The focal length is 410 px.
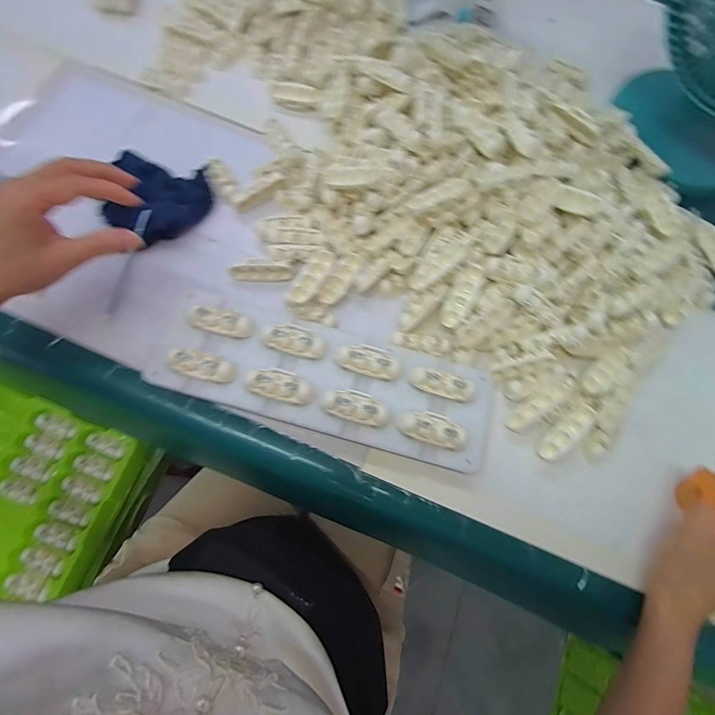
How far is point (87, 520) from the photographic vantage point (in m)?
0.539

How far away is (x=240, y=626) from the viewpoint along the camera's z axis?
34.3 cm

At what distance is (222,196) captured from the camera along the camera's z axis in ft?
1.488

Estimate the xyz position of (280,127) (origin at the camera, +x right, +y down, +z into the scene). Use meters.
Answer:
(-0.092, -0.276, 0.489)

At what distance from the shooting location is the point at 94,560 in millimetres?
537

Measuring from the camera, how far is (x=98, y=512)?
53.1cm

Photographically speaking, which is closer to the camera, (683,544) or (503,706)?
(683,544)

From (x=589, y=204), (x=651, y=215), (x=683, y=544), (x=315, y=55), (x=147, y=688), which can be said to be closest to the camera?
(x=147, y=688)

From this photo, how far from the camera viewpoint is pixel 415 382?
38.1 cm

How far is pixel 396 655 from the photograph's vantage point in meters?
0.491

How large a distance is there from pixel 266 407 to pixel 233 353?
60 millimetres

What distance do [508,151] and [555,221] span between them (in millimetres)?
97

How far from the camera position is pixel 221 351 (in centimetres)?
38.3

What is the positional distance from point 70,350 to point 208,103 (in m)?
0.354

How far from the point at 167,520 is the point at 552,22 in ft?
3.035

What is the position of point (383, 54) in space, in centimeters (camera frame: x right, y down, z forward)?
(3.3, -37.9, 50.8)

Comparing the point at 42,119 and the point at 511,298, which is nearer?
the point at 511,298

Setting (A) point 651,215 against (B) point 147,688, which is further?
(A) point 651,215

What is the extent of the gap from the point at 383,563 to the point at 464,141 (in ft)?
1.635

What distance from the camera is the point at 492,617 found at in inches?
45.17

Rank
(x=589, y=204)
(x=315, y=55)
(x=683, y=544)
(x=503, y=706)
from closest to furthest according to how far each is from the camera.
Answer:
(x=683, y=544), (x=589, y=204), (x=315, y=55), (x=503, y=706)

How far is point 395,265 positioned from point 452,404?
0.504 feet

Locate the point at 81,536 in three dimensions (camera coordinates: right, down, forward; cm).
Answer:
(-35.8, 23.2, 52.7)
